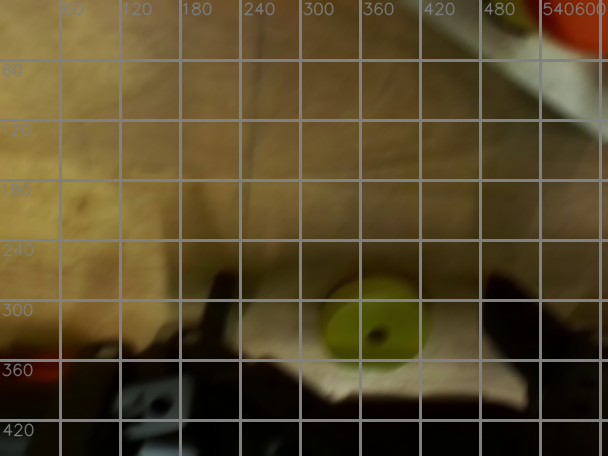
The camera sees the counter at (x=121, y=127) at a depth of 12.7 cm.
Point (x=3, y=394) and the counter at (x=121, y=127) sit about 9.8 cm from each other.
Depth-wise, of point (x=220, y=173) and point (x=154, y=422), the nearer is point (x=154, y=422).
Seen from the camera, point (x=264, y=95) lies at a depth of 12.6 cm.
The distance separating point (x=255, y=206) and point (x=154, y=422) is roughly 6.6 cm.
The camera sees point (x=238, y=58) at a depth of 12.1 cm.
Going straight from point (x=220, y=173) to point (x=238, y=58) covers 3.3 cm.
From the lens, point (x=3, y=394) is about 14.7 cm away.
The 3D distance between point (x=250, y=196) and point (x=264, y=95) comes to 3.1 cm.
